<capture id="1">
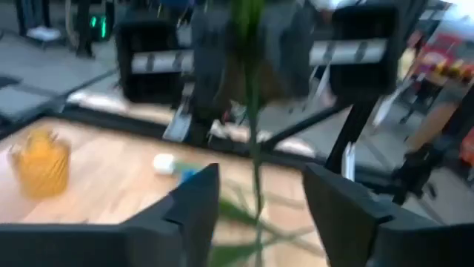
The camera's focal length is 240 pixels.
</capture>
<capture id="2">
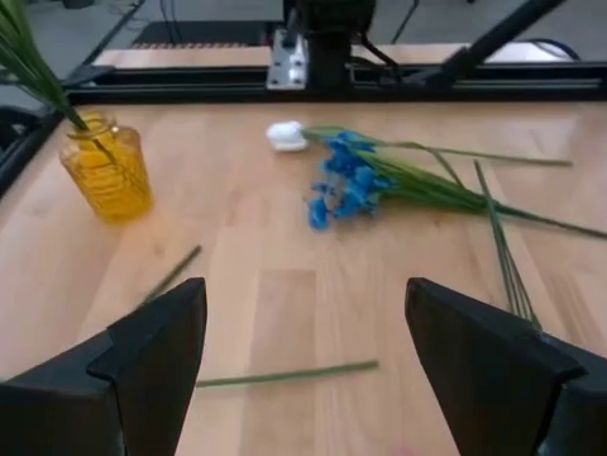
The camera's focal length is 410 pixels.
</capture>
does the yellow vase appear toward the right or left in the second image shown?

left

